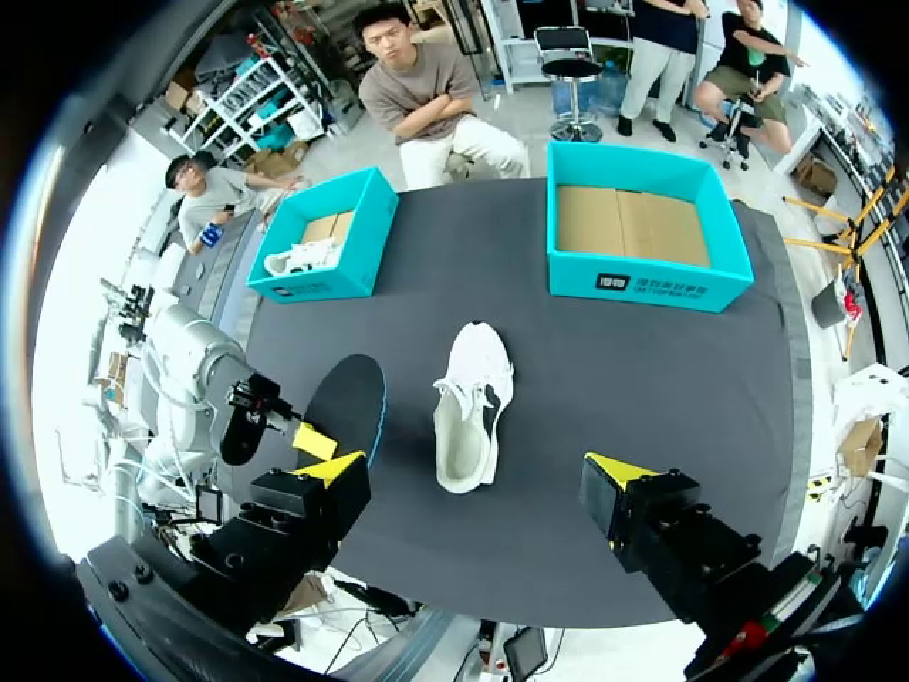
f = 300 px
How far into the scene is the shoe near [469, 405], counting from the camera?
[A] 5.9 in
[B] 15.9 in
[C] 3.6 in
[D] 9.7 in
[B]
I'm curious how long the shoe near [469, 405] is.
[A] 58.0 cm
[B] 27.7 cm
[B]
